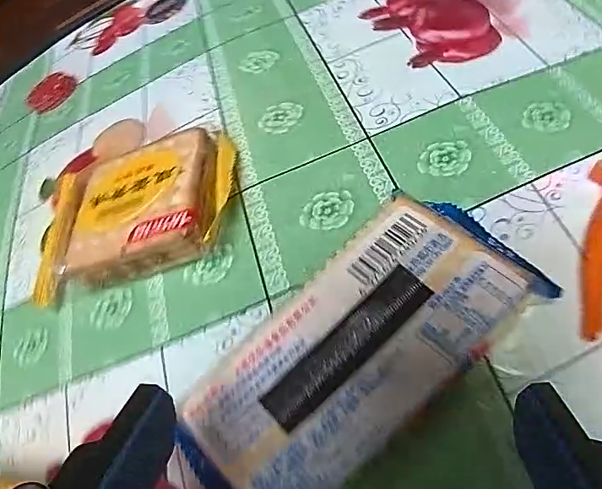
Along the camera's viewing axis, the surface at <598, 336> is 14 centimetres out.
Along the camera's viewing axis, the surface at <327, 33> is 28 centimetres out.
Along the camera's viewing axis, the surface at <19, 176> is 30 centimetres out.
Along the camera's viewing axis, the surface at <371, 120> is 22 centimetres out.
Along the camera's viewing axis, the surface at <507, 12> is 24 centimetres out.
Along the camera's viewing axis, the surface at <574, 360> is 14 centimetres out.
